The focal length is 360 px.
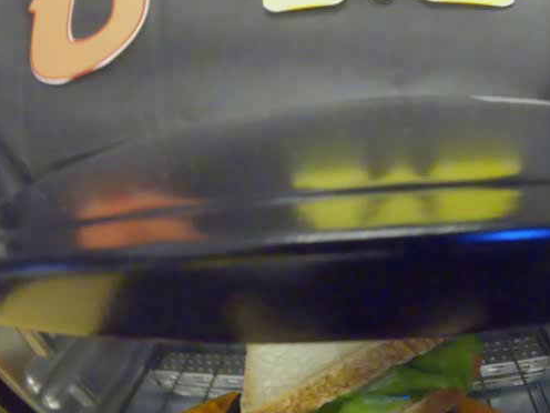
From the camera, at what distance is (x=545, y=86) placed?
1.251 feet

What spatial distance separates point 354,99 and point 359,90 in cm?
1.6

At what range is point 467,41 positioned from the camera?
0.394 metres

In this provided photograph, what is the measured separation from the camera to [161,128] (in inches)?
19.06

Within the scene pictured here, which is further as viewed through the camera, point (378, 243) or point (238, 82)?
point (238, 82)

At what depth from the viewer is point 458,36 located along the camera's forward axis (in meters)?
0.394

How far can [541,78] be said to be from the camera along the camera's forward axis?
379 mm

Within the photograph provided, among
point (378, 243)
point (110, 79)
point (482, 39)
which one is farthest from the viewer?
point (110, 79)

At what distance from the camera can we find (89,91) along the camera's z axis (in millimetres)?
481

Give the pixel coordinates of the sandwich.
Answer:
[348,391]

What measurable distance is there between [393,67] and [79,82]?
46.4 cm

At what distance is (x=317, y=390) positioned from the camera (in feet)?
0.322

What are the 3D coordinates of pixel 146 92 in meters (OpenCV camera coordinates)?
(-0.189, -0.190, 0.476)

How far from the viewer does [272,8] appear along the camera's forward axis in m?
0.428

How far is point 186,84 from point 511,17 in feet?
1.532

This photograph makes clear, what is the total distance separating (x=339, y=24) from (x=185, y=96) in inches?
9.11

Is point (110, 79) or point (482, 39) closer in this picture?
point (482, 39)

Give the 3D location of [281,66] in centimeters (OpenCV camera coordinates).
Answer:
(0.1, -21.5, 45.2)
